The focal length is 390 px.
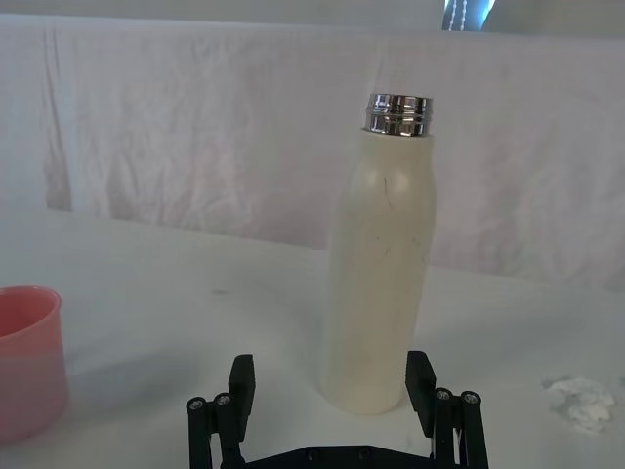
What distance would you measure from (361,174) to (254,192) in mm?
422

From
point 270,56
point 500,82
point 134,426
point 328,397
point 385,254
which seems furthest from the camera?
point 270,56

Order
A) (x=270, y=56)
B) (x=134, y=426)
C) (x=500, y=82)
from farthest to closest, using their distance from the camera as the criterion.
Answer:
1. (x=270, y=56)
2. (x=500, y=82)
3. (x=134, y=426)

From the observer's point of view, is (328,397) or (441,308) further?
(441,308)

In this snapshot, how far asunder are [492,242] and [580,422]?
32.3 cm

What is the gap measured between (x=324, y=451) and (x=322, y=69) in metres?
0.52

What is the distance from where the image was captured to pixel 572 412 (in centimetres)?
29.9

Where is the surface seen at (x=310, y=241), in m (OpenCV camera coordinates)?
(-0.010, 0.002, 0.641)

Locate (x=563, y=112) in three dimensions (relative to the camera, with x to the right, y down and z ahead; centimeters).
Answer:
(32.5, -16.8, 50.0)

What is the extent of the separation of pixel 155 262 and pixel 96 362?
0.20 m

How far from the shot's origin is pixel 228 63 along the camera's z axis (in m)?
0.57

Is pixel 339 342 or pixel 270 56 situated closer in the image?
pixel 339 342

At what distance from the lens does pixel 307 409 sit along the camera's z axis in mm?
288

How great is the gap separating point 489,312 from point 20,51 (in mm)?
824

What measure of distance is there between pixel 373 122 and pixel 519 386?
258 millimetres

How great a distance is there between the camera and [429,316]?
0.42 m

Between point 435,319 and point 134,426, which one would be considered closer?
point 134,426

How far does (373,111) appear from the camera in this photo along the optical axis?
0.23 m

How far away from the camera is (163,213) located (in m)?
0.69

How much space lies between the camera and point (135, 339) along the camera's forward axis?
35.4 centimetres

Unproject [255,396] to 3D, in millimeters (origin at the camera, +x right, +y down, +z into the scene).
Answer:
(-47, 120, 295)

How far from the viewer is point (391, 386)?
0.28 metres

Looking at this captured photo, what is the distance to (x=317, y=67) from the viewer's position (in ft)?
1.78
